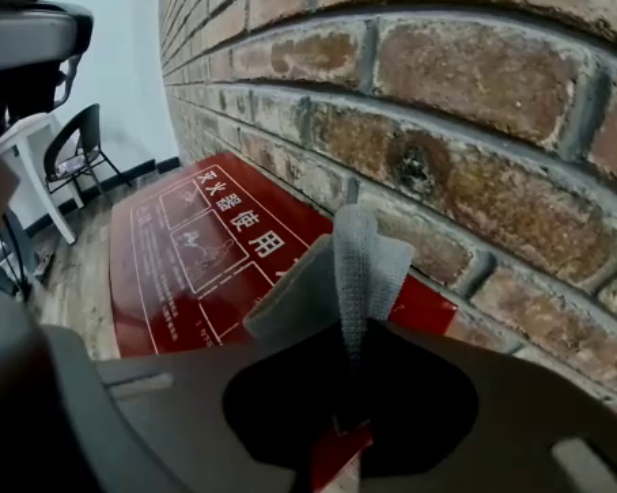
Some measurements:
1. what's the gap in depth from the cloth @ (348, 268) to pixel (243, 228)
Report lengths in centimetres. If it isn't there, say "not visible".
7.9 cm
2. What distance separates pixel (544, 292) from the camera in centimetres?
7.2 cm
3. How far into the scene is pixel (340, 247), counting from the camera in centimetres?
10.5 cm
